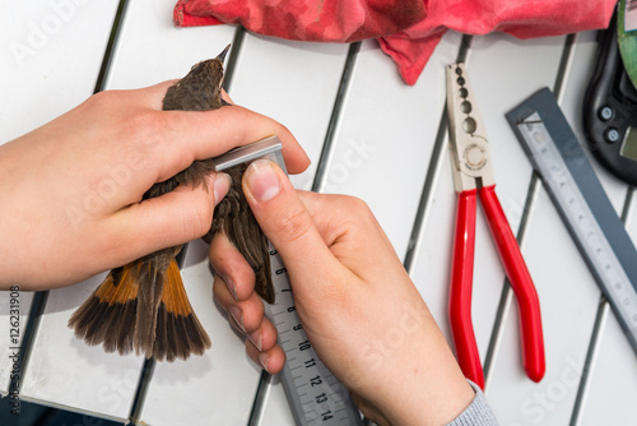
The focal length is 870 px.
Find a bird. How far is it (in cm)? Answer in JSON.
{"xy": [156, 277], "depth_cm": 40.4}
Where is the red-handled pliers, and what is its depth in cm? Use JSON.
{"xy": [465, 235], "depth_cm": 47.5}
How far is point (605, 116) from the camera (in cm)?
50.2
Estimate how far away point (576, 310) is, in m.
0.512
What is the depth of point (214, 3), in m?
0.435
